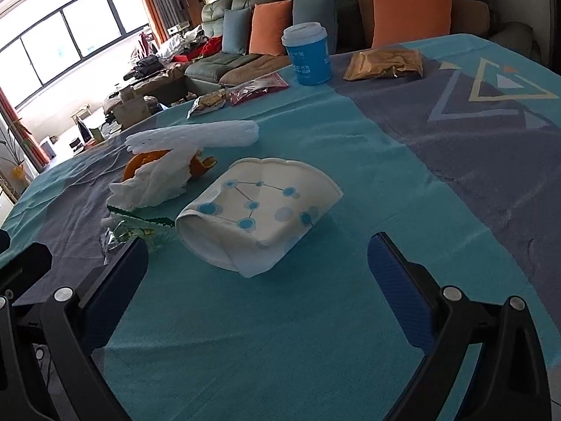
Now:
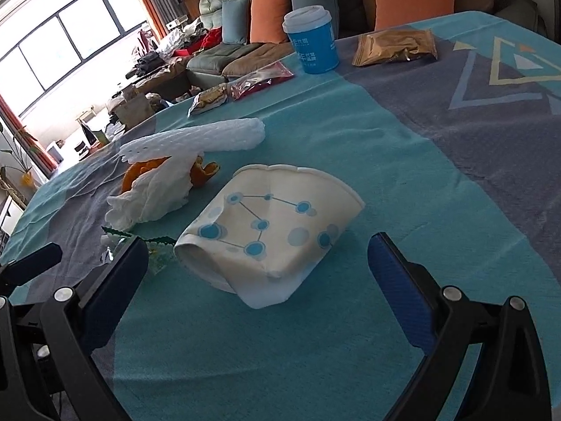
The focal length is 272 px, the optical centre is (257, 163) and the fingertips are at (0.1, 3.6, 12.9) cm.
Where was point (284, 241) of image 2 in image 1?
[271, 218]
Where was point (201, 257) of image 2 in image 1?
[199, 227]
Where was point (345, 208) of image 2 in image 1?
[326, 195]
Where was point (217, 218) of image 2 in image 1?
[214, 198]
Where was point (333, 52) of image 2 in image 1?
[326, 66]
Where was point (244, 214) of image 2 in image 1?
[238, 197]
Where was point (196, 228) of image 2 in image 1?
[195, 205]
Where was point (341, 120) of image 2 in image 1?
[328, 126]
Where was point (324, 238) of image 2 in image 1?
[305, 217]
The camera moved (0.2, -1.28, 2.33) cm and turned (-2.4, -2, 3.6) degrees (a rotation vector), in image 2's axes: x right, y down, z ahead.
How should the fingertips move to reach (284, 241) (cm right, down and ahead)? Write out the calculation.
Match in image 1: (271, 218)
Lens distortion: small
Without the rotation = (271, 218) rotated by (2.4, 2, -3.6) degrees = (283, 205)
Shift in y = 205 - 241 = -36 px
Pixels from centre = 205 - 163 = 42 px
Depth = (focal length * move down - pixels from centre * move ahead) / shift = (272 * (-1.28) - 42 * 2.33) / (-36) = (-348.16 - 97.86) / (-36) = -446.02 / (-36) = 12.4 cm
Right of the camera ≈ 1.3 cm
Down from the camera ≈ 3.7 cm
Offset = (right, down, depth) - fingertips = (1.3, 3.7, 12.4) - (0.1, 3.6, 12.9) = (1.2, 0.1, -0.5) cm
Between the fingers? yes
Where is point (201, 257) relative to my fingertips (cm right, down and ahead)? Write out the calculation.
Match in image 1: (199, 227)
Lens distortion: too large to triangulate
Depth ≈ 11.3 cm
Right of the camera ≈ -2.5 cm
Down from the camera ≈ 4.2 cm
Offset = (right, down, depth) - fingertips = (-2.5, 4.2, 11.3) - (0.1, 3.6, 12.9) = (-2.6, 0.6, -1.6) cm
Between the fingers? maybe
